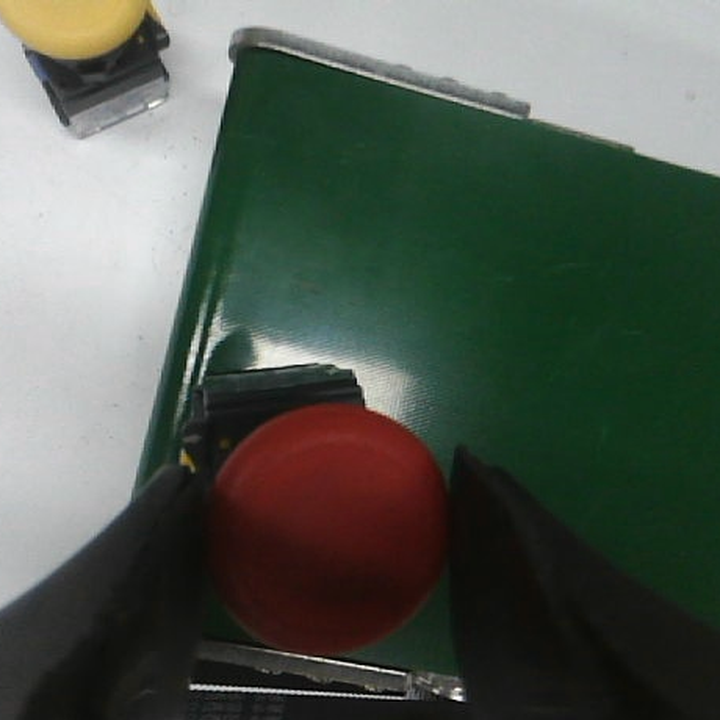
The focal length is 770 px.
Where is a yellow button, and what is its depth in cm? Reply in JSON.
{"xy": [68, 30], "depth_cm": 18.7}
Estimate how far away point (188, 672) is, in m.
0.110
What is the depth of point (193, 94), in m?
0.264
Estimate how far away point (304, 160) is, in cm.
19.9
